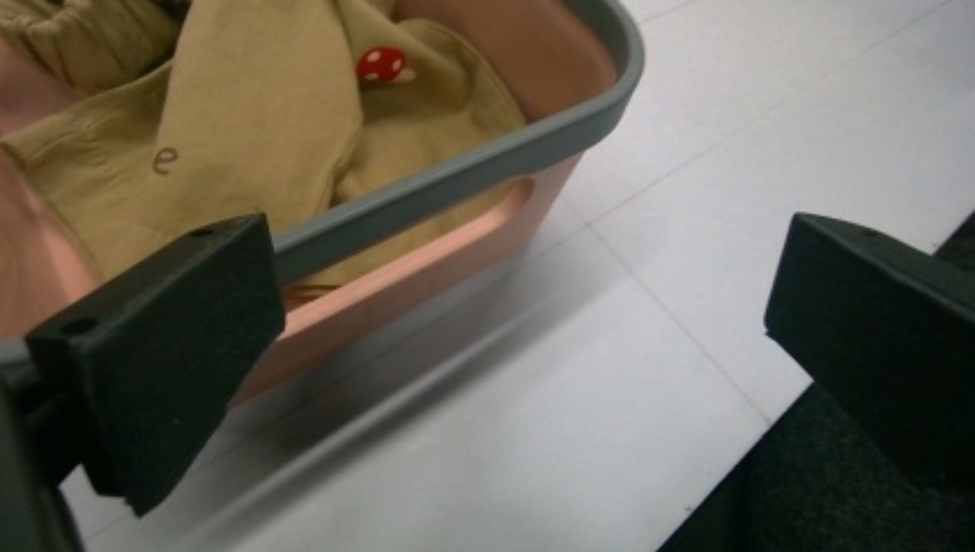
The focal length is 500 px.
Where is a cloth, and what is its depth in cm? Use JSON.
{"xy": [258, 125], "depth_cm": 16.5}
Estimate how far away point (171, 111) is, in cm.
15.4
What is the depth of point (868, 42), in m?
0.33
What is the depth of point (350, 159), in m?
0.18
